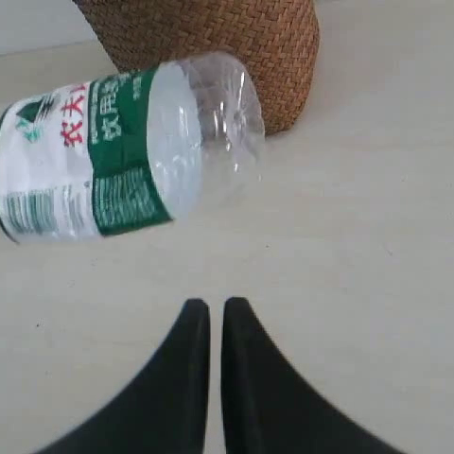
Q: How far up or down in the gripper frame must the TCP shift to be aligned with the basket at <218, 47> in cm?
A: up by 6.1
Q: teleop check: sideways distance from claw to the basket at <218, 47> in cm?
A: right by 0.6
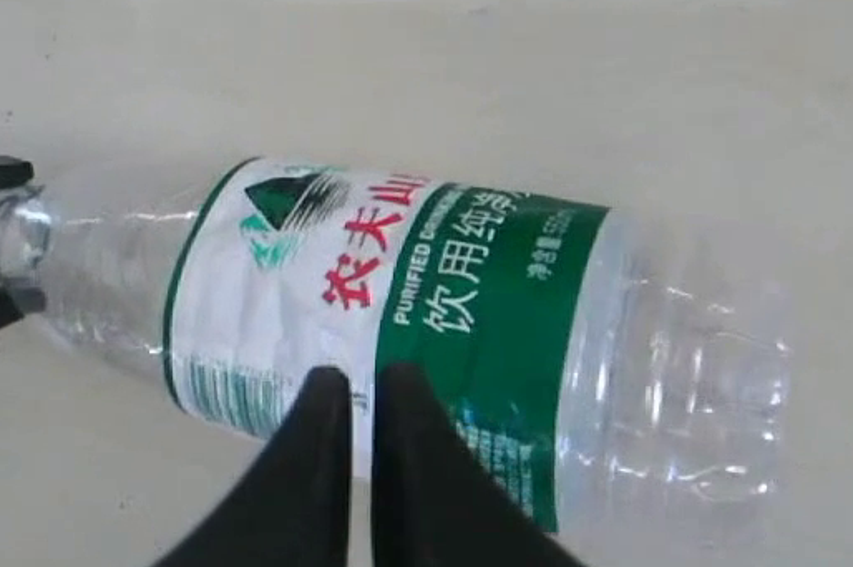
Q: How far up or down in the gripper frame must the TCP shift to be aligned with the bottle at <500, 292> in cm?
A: up by 0.4
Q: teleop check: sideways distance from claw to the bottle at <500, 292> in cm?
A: right by 2.6
